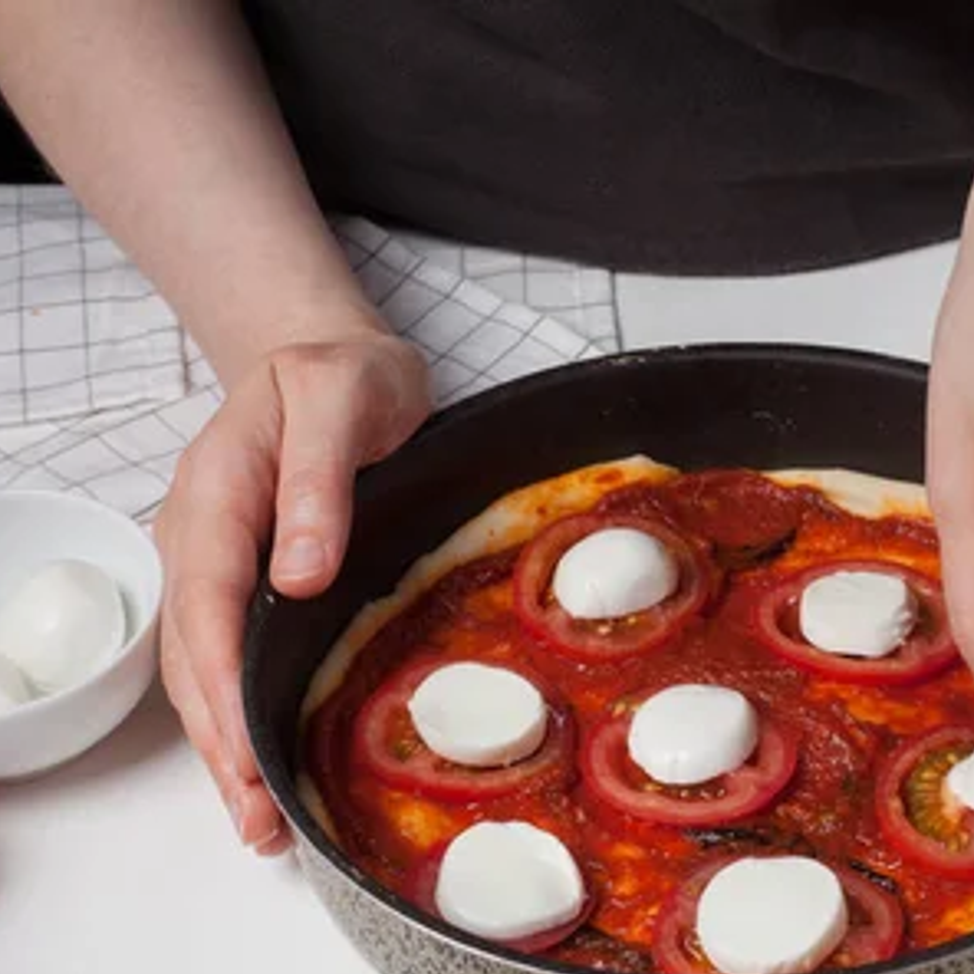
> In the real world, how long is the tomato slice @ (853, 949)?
0.063 meters
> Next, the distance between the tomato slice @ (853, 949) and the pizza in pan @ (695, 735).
0.084 meters
